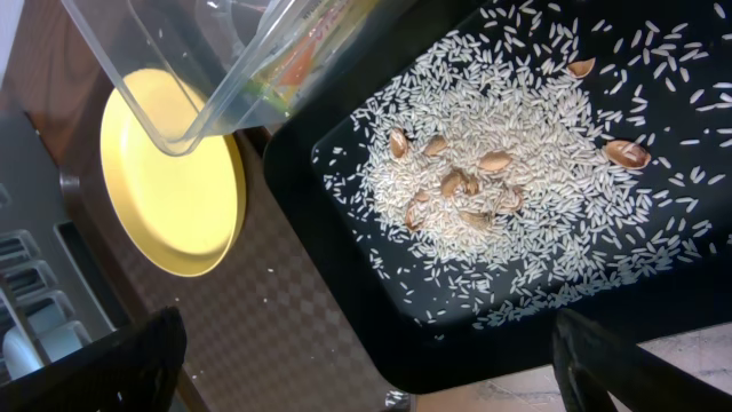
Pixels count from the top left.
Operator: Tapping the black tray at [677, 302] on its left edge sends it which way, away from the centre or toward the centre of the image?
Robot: away from the centre
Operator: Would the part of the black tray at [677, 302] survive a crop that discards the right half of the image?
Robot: no
